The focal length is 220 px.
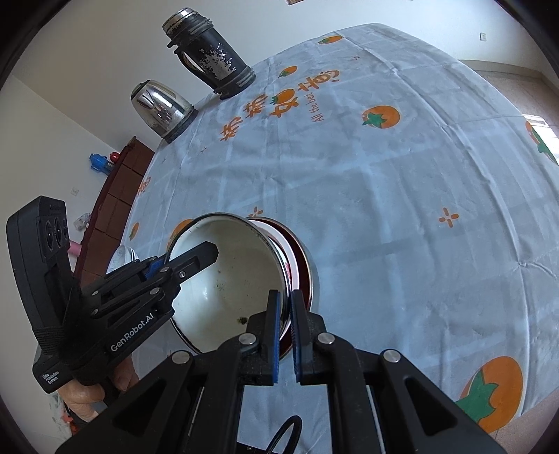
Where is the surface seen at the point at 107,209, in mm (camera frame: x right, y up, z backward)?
(-1724, 311, -1584)

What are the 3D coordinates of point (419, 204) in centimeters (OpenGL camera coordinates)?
(13.1, 3.4, -17.2)

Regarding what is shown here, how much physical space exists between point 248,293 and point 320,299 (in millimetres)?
67

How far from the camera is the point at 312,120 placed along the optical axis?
292 millimetres

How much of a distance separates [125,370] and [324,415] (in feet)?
0.56

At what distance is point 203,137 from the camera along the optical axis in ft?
1.55

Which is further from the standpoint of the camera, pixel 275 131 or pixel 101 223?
pixel 101 223

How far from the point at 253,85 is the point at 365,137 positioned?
1.409 feet

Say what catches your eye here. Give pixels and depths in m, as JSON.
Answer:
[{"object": "dark wooden cabinet", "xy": [115, 195], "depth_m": 1.682}, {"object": "white enamel bowl", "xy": [227, 280], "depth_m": 0.175}]

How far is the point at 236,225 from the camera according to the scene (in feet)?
0.51

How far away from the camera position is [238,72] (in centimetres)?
45.4

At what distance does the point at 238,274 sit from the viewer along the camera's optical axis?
0.563 feet

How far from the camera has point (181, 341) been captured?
25.5 cm

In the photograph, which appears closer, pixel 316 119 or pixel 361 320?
pixel 361 320

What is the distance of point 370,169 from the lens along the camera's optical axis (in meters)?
0.21

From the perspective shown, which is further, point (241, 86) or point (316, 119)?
point (241, 86)

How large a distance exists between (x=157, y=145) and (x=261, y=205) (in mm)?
2620

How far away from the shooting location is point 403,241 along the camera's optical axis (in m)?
0.17
